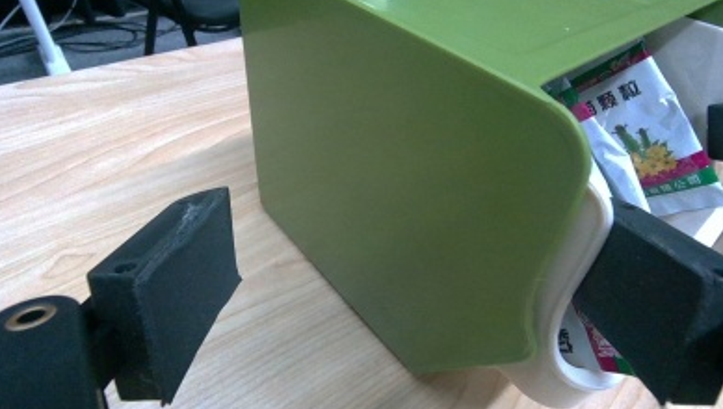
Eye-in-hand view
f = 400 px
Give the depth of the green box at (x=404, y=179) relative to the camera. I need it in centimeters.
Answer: 11.7 cm.
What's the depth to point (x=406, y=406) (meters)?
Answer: 0.158 m.
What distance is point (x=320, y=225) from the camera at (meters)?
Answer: 0.174 m.
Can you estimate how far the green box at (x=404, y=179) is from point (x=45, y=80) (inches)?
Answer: 12.4 in.
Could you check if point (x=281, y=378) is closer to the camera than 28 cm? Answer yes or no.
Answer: Yes.
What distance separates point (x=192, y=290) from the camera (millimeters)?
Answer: 80 mm.
